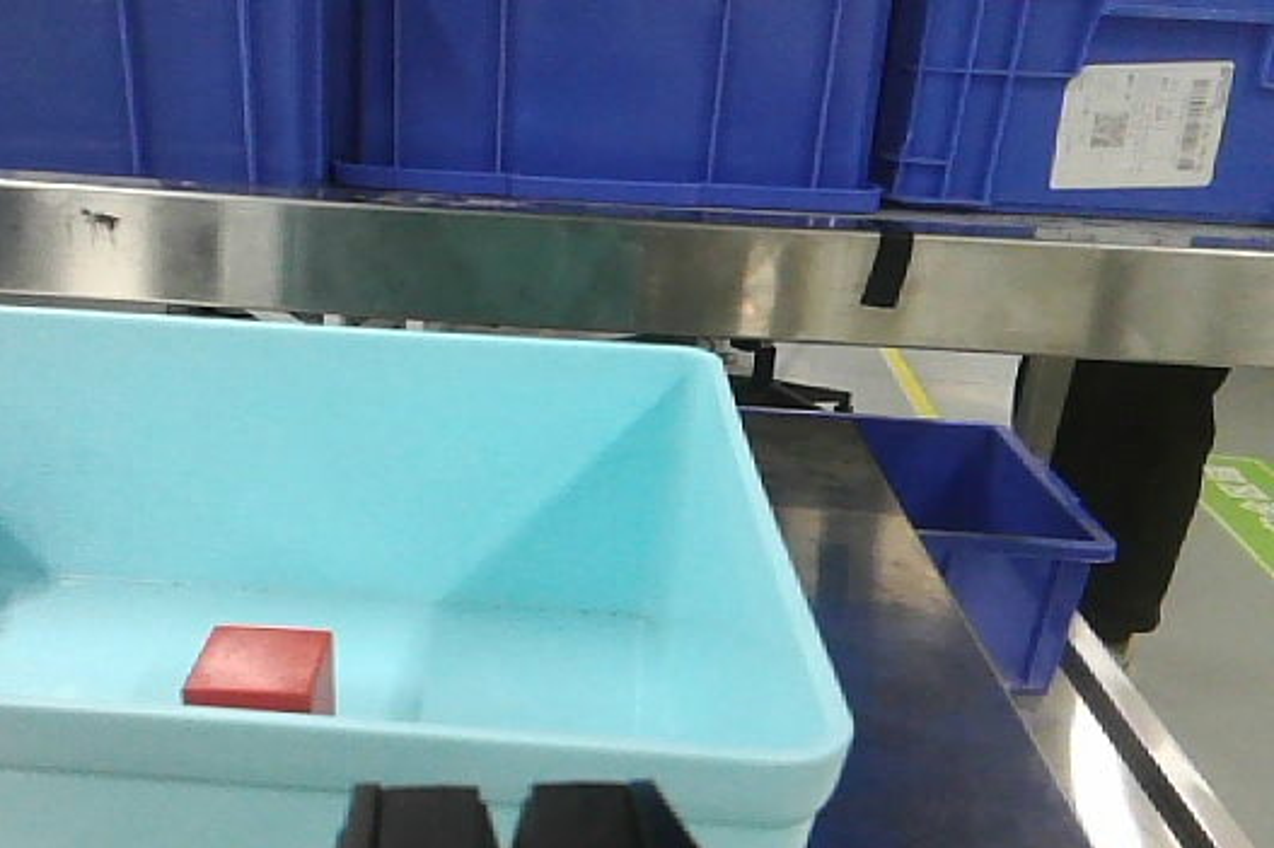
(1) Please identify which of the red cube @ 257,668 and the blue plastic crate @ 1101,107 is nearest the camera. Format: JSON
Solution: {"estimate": "red cube"}
